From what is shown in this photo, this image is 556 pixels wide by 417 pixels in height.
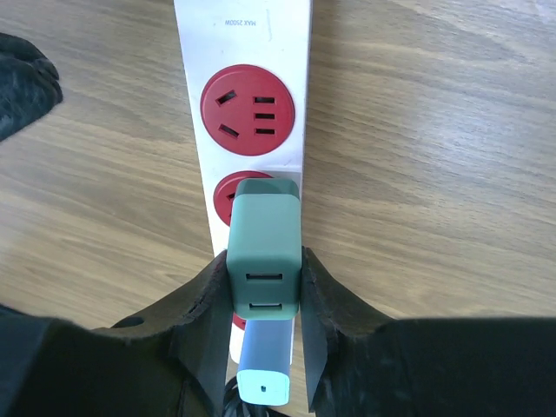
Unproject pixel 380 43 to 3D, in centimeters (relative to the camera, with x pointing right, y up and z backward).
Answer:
(3.9, 6.6, -13.3)

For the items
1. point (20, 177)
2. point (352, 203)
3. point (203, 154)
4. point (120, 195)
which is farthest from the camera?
point (20, 177)

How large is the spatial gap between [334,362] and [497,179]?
0.14 m

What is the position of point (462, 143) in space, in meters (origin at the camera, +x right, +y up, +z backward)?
(0.079, 0.029, -0.148)

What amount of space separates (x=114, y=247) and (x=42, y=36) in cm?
15.4

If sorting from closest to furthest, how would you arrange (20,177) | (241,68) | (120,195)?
(241,68)
(120,195)
(20,177)

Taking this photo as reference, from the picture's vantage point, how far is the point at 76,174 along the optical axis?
23.2cm

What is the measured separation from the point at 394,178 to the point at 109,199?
0.19 meters

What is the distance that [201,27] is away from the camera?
0.12 meters

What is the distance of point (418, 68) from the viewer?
0.14 meters

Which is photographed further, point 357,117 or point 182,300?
point 357,117

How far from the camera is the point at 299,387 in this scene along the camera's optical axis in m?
0.33

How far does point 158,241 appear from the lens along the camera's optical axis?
25.1 cm

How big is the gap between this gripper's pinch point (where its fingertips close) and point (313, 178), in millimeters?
53

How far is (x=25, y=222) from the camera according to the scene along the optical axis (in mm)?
288

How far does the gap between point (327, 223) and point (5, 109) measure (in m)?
0.15

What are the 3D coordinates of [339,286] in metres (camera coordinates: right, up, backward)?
(0.017, -0.022, -0.099)

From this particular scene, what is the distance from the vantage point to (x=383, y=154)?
0.529 feet

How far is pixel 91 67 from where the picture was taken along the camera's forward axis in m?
0.18

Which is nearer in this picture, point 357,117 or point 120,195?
point 357,117

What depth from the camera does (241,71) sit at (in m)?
0.12

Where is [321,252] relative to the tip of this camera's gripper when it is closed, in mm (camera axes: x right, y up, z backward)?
(31, -6, -62)

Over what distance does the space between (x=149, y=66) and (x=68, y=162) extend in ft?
0.34

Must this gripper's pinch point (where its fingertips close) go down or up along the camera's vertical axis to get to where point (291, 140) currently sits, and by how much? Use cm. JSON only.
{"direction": "up", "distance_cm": 4.8}

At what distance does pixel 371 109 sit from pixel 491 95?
4.6 cm

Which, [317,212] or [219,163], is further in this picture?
[317,212]

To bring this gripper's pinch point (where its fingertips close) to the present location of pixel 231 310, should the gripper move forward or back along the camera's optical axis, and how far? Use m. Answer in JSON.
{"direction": "back", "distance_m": 0.021}
